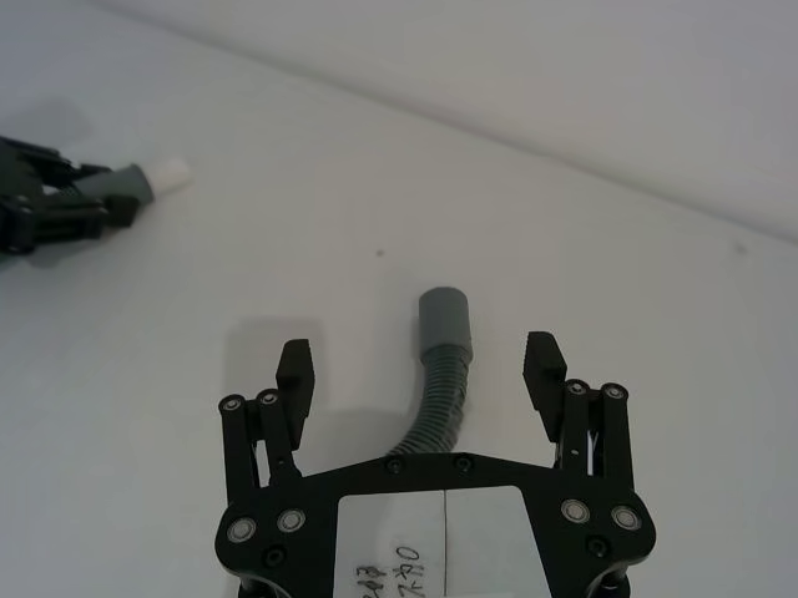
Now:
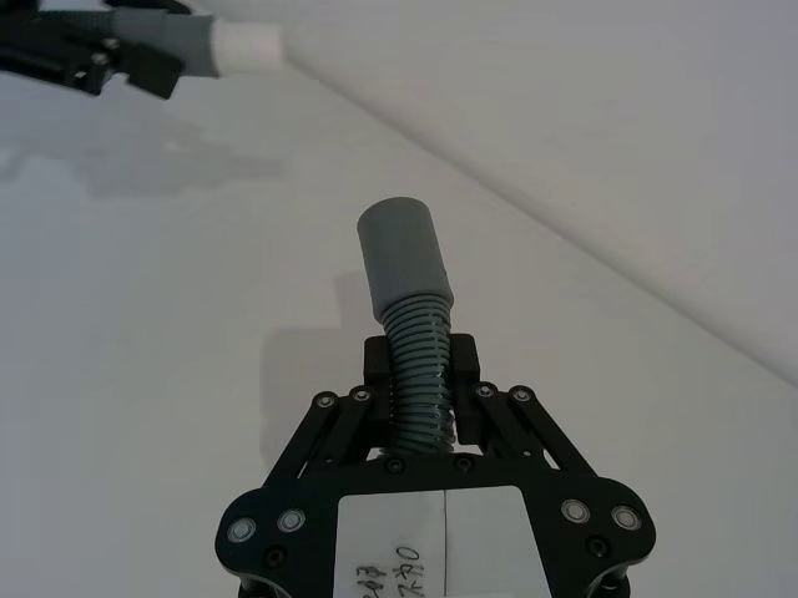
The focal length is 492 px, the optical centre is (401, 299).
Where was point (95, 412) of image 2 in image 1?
[135, 389]
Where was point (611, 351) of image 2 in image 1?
[578, 257]
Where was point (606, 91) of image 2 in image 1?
[532, 24]
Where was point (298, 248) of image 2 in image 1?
[281, 217]
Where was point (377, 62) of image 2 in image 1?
[315, 34]
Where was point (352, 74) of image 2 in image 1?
[293, 50]
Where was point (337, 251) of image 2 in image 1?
[317, 213]
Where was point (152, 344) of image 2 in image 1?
[170, 322]
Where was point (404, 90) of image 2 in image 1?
[346, 56]
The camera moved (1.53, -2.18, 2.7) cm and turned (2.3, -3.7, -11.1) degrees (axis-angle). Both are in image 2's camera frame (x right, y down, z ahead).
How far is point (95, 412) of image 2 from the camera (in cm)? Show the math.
Match in image 1: (135, 389)
Lens distortion: small
Without the rotation = (135, 389) rotated by (-2.3, 3.7, 11.1) degrees = (159, 357)
Parallax in x = 159 - 95 = 64 px
Pixels from centre = 159 - 401 = -242 px
Depth = (focal length · move right - pixels from centre · move ahead) / parallax = (492 · 1.53 - (-242) · 2.7) / 64 = (752.76 - (-653.4)) / 64 = 1406.16 / 64 = 22.0 cm
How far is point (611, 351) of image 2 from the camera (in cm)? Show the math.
Match in image 1: (578, 257)
Lens distortion: small
Without the rotation = (578, 257) rotated by (-2.3, 3.7, 11.1) degrees = (617, 315)
Parallax in y = 315 - 351 = -36 px
Pixels from centre = 315 - 299 = 16 px
Depth = (focal length · move down - pixels from centre · move ahead) / parallax = (492 · (-2.18) - 16 · 2.7) / (-36) = (-1072.56 - 43.2) / (-36) = -1115.76 / (-36) = 31.0 cm
